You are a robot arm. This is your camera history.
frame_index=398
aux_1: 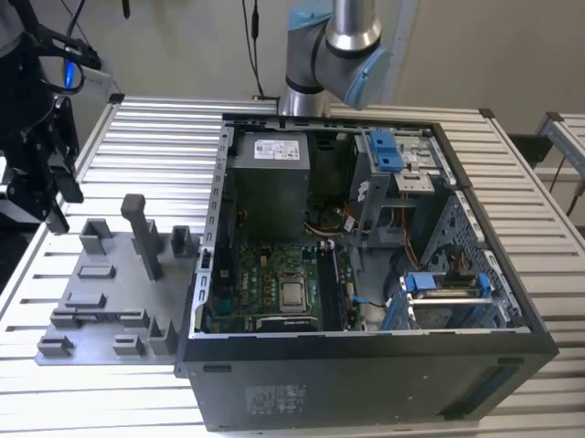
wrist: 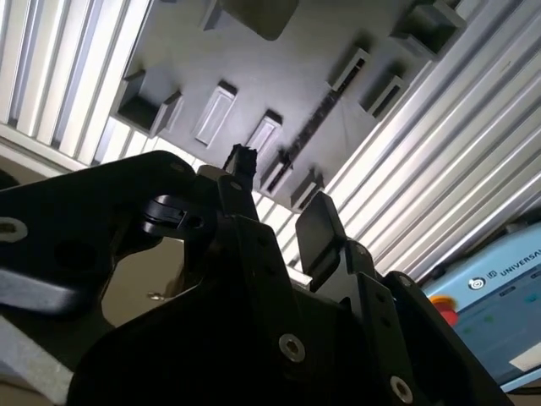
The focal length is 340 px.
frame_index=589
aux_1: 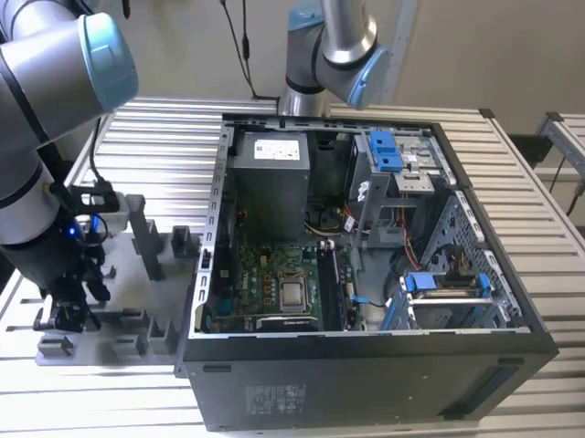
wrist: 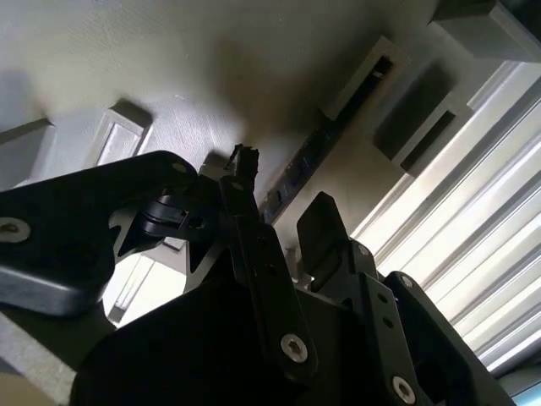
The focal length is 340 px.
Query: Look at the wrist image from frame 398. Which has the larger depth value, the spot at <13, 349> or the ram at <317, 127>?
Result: The ram at <317, 127>
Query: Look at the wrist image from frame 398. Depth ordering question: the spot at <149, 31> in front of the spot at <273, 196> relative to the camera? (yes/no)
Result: Yes
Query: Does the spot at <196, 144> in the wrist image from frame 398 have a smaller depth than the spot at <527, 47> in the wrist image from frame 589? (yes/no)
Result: No
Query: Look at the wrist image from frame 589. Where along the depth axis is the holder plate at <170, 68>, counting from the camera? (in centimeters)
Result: 14.6 centimetres
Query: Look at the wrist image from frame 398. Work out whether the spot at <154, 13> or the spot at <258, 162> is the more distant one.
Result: The spot at <258, 162>
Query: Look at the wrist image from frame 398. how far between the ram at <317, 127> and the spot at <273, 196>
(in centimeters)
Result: 8.9 centimetres
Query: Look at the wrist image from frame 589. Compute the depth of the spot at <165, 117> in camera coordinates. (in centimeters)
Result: 15.5 centimetres
